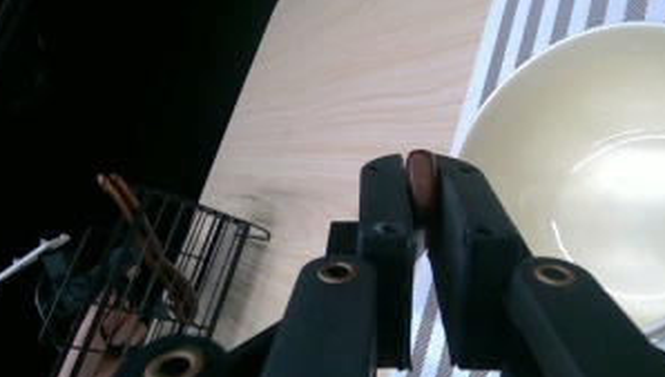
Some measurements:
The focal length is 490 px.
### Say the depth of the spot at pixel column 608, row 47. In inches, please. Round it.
7 in

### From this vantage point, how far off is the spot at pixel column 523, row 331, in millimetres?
66 mm

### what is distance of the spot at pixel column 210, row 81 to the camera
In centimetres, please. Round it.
125 cm

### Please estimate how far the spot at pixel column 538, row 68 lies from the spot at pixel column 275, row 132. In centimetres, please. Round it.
42 cm

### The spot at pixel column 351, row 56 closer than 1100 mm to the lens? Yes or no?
Yes

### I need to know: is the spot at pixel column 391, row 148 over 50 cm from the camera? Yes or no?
No

